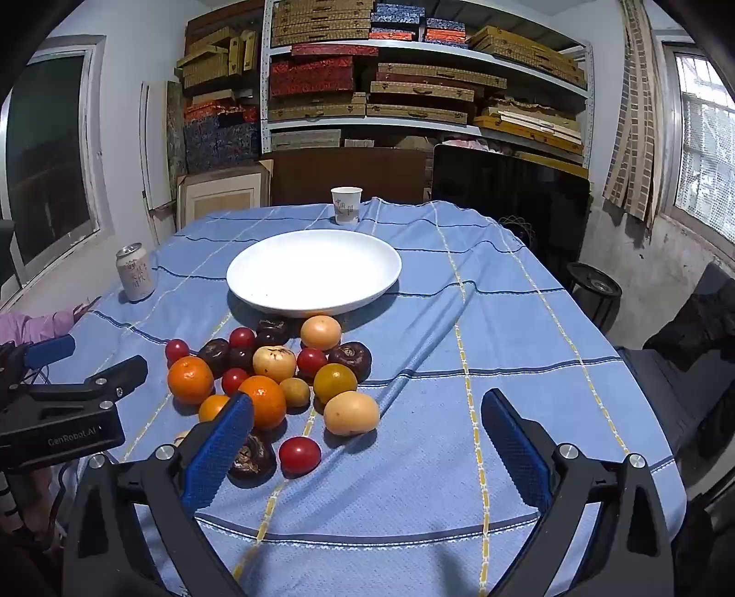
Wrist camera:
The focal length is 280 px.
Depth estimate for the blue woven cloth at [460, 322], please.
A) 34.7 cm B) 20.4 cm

A) 34.7 cm

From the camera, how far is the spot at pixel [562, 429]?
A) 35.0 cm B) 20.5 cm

B) 20.5 cm

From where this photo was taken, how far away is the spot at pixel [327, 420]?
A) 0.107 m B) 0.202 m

B) 0.202 m

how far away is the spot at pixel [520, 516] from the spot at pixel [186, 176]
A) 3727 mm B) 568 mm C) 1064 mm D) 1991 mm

D) 1991 mm

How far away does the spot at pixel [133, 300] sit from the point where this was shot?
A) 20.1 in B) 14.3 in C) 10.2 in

B) 14.3 in

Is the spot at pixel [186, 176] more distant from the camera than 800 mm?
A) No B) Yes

B) Yes

